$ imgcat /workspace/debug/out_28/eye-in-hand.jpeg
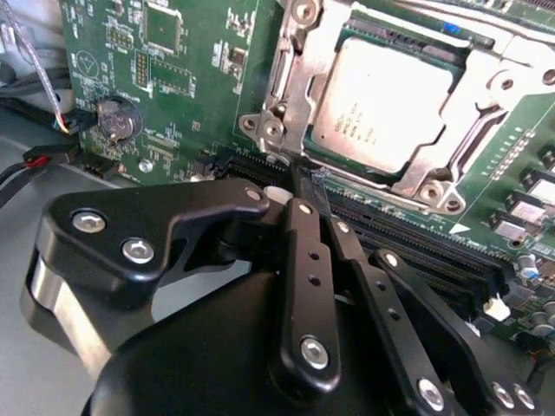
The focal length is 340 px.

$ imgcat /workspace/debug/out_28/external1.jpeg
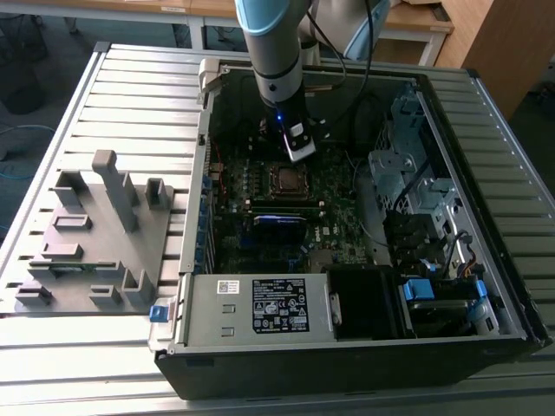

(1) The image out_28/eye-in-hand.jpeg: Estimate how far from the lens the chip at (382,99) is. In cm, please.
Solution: about 12.2 centimetres
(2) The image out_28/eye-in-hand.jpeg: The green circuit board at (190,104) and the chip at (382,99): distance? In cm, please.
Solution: about 8.5 centimetres
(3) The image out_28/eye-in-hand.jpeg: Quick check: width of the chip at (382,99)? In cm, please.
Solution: about 4.4 centimetres
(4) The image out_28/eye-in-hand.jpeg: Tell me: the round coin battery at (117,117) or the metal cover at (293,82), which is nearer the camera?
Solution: the metal cover
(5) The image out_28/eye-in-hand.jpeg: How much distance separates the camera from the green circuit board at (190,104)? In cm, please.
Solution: about 15.7 centimetres
